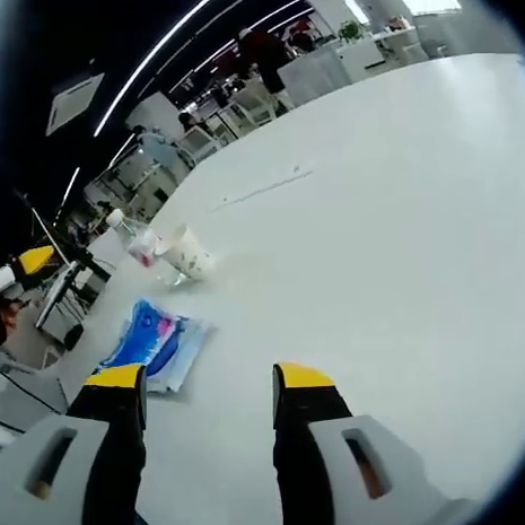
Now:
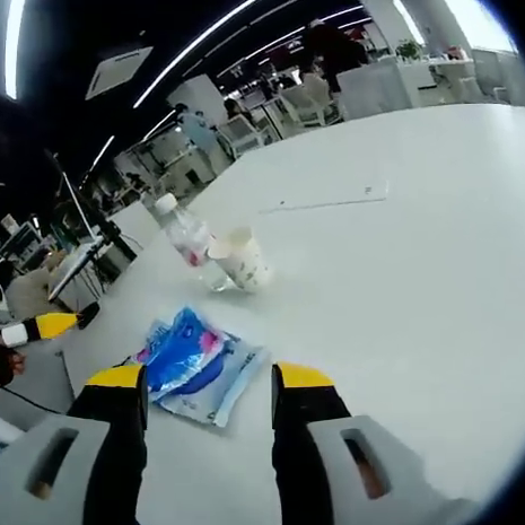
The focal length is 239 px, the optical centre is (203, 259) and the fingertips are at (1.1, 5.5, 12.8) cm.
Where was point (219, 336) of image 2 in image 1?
[172, 319]
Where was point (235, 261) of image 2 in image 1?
[176, 253]
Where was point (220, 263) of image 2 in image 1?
[166, 258]
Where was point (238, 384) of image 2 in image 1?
[190, 354]
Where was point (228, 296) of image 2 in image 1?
[182, 287]
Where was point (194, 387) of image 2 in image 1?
[157, 366]
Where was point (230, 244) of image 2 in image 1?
[172, 240]
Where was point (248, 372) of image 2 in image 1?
[197, 342]
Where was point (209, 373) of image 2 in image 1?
[166, 351]
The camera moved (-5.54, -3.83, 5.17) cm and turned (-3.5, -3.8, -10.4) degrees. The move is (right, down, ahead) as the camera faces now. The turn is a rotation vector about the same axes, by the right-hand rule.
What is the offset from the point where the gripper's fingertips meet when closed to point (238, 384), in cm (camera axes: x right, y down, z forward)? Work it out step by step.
Same point in image 1: (190, 354)
Lens distortion: too large to triangulate
Estimated depth ≈ 21.6 cm
Right of the camera ≈ 3.5 cm
Down from the camera ≈ 12.6 cm
Offset = (right, down, depth) − fingertips = (3.5, 12.6, 21.6) − (1.1, 5.5, 12.8) = (2.4, 7.1, 8.8) cm
Would closing now pinch that exact spot? no
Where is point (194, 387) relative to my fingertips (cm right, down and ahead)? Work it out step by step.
Same point in image 1: (157, 366)
Lens distortion: too large to triangulate
Estimated depth ≈ 25.6 cm
Right of the camera ≈ -1.1 cm
Down from the camera ≈ 15.4 cm
Offset = (right, down, depth) − fingertips = (-1.1, 15.4, 25.6) − (1.1, 5.5, 12.8) = (-2.2, 9.9, 12.8) cm
Would closing now pinch that exact spot? no
